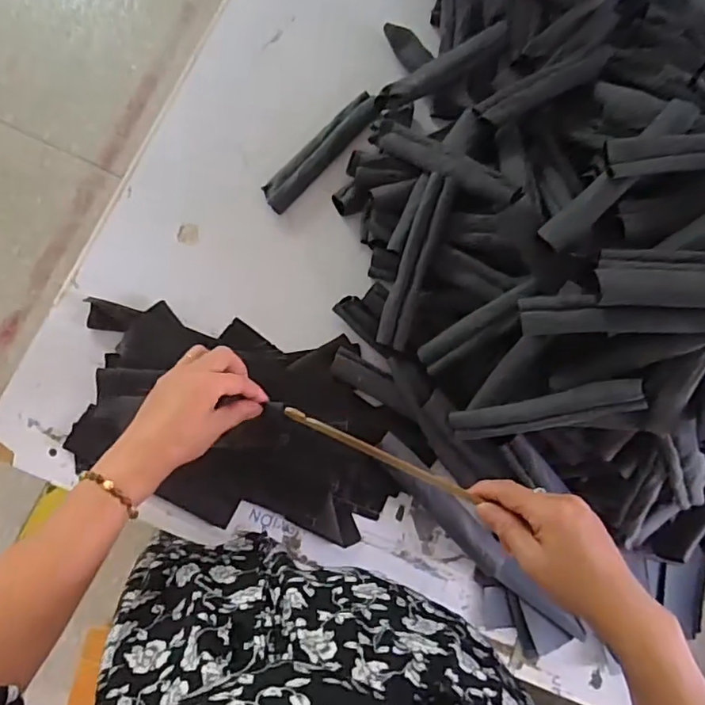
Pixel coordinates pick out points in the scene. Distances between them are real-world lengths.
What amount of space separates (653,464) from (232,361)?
17.04 inches

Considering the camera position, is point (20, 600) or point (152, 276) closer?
point (20, 600)

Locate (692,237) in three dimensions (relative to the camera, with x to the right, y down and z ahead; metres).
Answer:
(0.306, -0.104, 0.503)

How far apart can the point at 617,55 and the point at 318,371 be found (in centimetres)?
52.6

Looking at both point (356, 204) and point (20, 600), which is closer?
point (20, 600)

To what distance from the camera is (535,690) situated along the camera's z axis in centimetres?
64.1

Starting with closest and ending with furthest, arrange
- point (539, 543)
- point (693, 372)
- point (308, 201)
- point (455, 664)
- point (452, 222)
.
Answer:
point (455, 664) → point (539, 543) → point (693, 372) → point (452, 222) → point (308, 201)

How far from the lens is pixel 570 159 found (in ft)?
2.149

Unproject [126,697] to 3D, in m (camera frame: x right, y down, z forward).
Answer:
(-0.146, 0.222, 0.360)

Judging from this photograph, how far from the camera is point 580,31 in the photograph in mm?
665

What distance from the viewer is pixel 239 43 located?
0.668 m

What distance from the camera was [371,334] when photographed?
24.60 inches

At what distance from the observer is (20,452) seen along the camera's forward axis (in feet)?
1.890

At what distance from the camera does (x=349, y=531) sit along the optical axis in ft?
2.038

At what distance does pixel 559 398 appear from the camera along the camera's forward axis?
1.760 ft

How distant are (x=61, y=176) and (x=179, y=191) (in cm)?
99.1

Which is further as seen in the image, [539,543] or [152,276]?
[152,276]

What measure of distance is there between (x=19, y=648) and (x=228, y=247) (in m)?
0.429

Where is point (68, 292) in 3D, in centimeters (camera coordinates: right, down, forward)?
(-30.6, -6.4, 60.1)

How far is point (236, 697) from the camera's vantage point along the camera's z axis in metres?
0.239

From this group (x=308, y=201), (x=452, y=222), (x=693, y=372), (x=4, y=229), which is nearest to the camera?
(x=693, y=372)

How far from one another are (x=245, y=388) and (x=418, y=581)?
1.015 feet

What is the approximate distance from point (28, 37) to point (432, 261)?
142.3 cm
